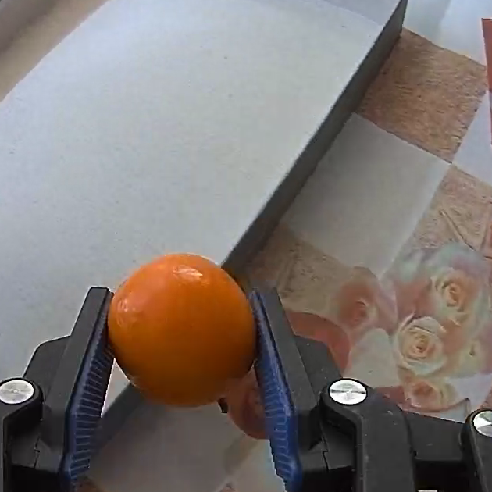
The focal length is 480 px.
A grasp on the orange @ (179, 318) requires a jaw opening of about 3 cm.
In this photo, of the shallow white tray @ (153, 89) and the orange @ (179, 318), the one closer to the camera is the orange.
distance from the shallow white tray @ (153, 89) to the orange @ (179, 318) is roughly 16 cm
